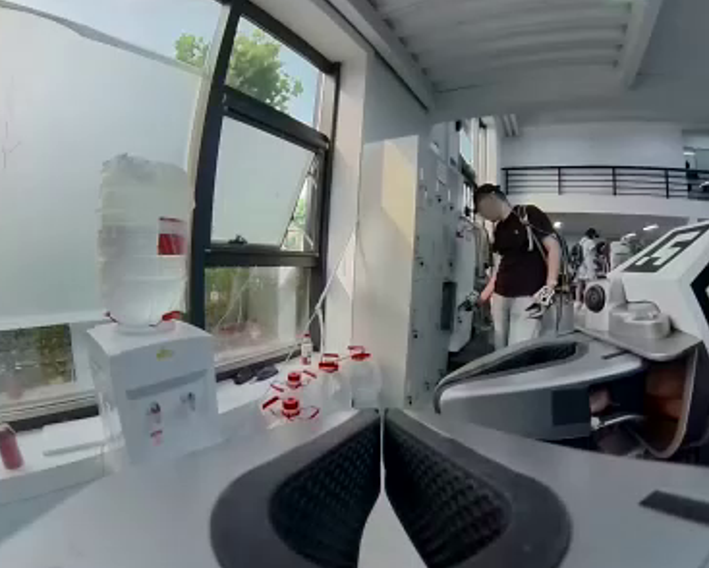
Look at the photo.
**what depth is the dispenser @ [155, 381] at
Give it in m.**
0.70

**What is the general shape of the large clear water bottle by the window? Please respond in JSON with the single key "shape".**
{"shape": "cylindrical"}

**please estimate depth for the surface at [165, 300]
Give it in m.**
0.77

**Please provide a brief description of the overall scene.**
The photo shows a bright indoor space with large windows on the left and a railed upper level in the background. A person in a dark shirt and cap stands near a pale wall of panels, while grey and black robotic gripper parts occupy the foreground. Several containers with red tops rest near the windowsill.

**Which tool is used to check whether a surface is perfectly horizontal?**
A spirit level

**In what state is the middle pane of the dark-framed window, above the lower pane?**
The middle pane is tilted open.

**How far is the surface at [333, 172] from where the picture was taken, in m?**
2.06

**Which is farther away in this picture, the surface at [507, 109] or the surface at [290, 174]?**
surface at [507, 109]

